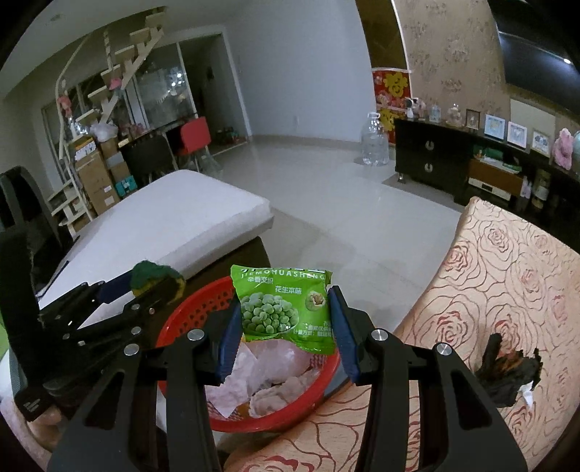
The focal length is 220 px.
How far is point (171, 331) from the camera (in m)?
0.231
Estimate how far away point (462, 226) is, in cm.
35.7
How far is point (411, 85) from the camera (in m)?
1.194
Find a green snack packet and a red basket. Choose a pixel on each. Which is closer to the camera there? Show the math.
Green snack packet: pixel (285, 304), depth ≈ 11.7 cm
Red basket: pixel (192, 313), depth ≈ 26.7 cm
Comparison: 11.7 < 26.7
Closer to the camera: green snack packet
